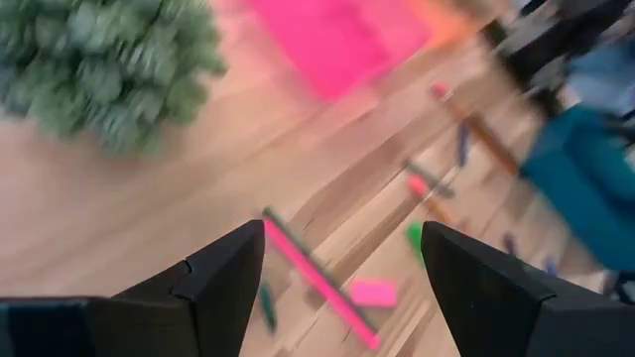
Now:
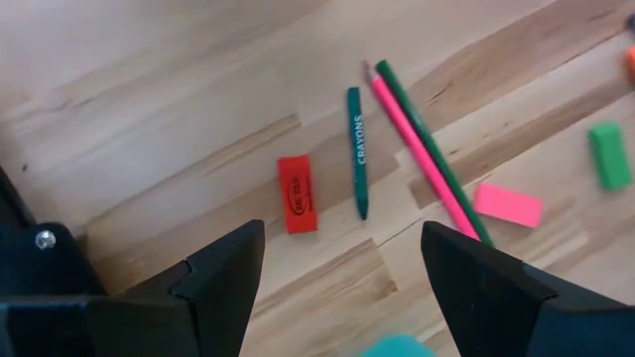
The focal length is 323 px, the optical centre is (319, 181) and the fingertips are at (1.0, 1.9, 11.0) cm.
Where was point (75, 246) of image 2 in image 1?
out of view
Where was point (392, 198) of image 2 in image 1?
[292, 309]
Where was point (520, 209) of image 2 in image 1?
[382, 294]
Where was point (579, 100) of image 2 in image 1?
[396, 211]
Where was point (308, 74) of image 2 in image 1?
[215, 223]
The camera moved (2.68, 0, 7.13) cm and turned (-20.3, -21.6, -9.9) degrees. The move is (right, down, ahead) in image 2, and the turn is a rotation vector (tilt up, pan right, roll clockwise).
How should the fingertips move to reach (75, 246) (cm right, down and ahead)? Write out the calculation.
Match in image 1: out of view, so can't triangulate
Depth: about 18.2 cm
Right of the camera: about -13.9 cm
Down from the camera: about 3.7 cm
Offset = (right, down, depth) - fingertips = (-13.9, 3.7, 18.2) - (1.0, 1.9, 11.0) = (-14.9, 1.8, 7.2) cm
Would closing now pinch that exact spot? no
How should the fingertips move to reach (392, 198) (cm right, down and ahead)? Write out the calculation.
Match in image 1: (292, 309)
Lens distortion: small, but there's too little parallax to triangulate reliably
Depth: about 22.6 cm
Right of the camera = (x - centre x) * depth / focal length = (392 - 319) * 22.6 / 323 = 5.1 cm
Down from the camera = (y - centre y) * depth / focal length = (198 - 181) * 22.6 / 323 = 1.2 cm
Offset = (right, down, depth) - fingertips = (5.1, 1.2, 22.6) - (1.0, 1.9, 11.0) = (4.1, -0.7, 11.6) cm
Would closing now pinch that exact spot? no
